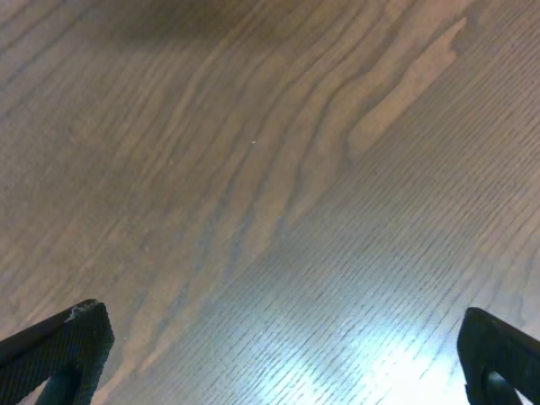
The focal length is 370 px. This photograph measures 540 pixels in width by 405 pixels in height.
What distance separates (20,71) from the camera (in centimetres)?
25.7

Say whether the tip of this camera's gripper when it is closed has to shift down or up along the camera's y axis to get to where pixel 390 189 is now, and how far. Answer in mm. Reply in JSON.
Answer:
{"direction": "up", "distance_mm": 44}

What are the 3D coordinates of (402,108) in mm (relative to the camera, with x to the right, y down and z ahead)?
(94, -67, 256)

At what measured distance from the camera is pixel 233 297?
0.271m

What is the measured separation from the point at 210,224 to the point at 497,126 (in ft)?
0.717

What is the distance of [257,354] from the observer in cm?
27.5

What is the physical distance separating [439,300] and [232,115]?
20.5cm

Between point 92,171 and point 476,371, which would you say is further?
point 92,171

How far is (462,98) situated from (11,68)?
1.046 feet

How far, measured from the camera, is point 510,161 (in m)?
0.259

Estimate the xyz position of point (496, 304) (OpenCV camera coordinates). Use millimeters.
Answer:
(171, 77, 269)

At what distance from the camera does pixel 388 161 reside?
0.260m

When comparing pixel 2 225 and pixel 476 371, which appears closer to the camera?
pixel 476 371

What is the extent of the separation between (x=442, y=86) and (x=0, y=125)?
315 mm

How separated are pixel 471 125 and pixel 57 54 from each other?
0.297 m

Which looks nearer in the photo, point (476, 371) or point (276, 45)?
point (476, 371)

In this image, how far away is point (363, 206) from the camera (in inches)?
10.37

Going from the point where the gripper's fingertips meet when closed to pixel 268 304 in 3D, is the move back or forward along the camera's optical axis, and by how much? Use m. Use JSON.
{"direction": "forward", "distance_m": 0.177}

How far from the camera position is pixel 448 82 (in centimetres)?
25.4

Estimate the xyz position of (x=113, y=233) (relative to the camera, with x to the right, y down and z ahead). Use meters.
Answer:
(-0.114, 0.023, 0.268)

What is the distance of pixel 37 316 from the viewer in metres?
0.275

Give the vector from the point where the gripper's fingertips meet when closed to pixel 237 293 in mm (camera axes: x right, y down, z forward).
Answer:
(-26, 32, 176)

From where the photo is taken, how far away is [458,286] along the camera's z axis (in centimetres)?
26.8

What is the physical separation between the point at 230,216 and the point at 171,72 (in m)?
0.109

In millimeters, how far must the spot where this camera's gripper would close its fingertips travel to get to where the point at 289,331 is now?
189
